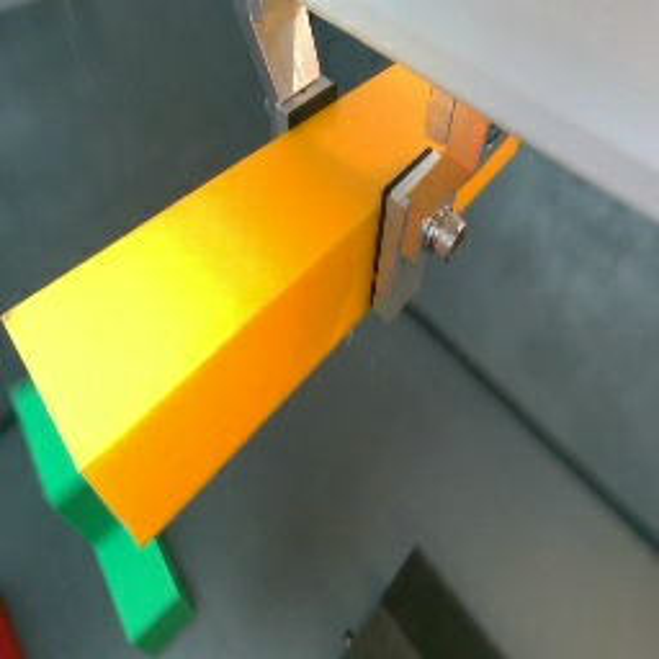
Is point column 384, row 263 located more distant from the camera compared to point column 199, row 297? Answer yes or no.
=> Yes.
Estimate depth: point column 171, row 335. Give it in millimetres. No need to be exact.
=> 93
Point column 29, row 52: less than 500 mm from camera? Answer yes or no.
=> Yes.
